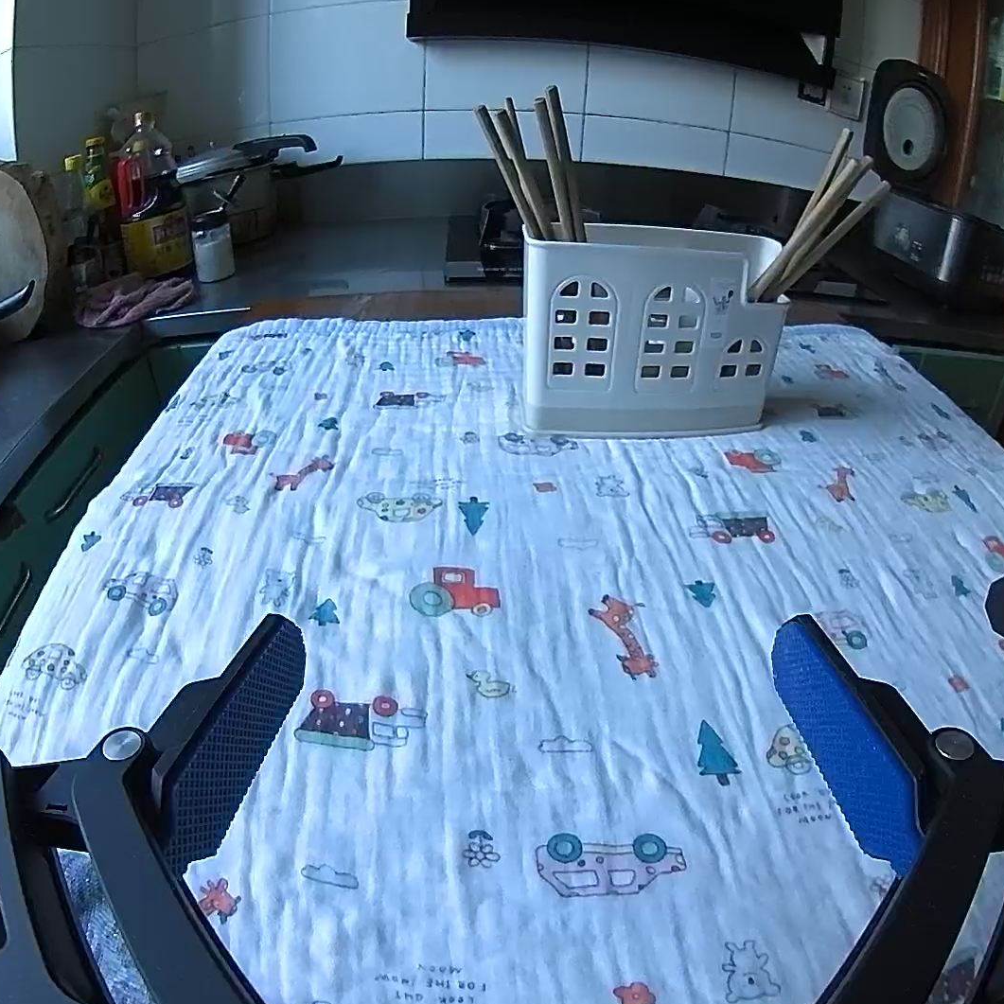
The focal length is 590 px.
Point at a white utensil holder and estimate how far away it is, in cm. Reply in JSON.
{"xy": [645, 329], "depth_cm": 38.2}
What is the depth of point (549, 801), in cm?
20.2
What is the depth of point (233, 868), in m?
0.160
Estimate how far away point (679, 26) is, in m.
0.907
